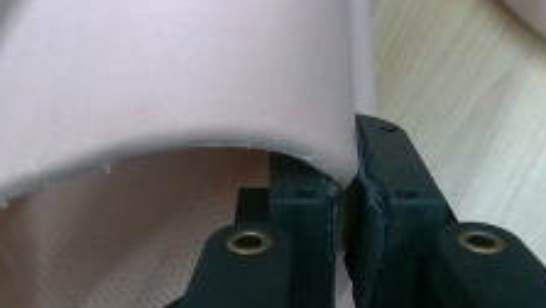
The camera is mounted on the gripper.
how much deeper in the frame is point (395, 106) than point (260, 235)
Give it in centimetres. A rough figure will do. Return JSON.
Answer: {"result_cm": 23}
Estimate the distance between the camera and point (226, 265). Give it in centimetres. A rough figure will do. Return JSON.
Answer: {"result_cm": 7}
Could you tell me how far apart point (510, 52) and point (113, 143) really are (centimetres)? A rough figure will do. Return JSON.
Answer: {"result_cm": 29}
How far into the scene is point (439, 91), counting from the camera (centimetres)? A rough figure will do. Return JSON.
Answer: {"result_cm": 31}
Estimate the distance between the camera and point (113, 143). Give it in centimetres. A rough figure will do. Return JSON.
Answer: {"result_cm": 9}
If you stretched a string from point (439, 91) straight to point (228, 35), how long would it be (centimetres)? A rough figure will do. Return JSON.
Answer: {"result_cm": 24}
How far does point (510, 52) lie from the point of view of this shot (centimetres)? A rough figure will do. Return JSON.
Answer: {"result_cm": 32}
how far away is point (228, 35) from the camera in this shot
Give it in centimetres. A rough figure will do. Return JSON.
Answer: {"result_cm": 10}
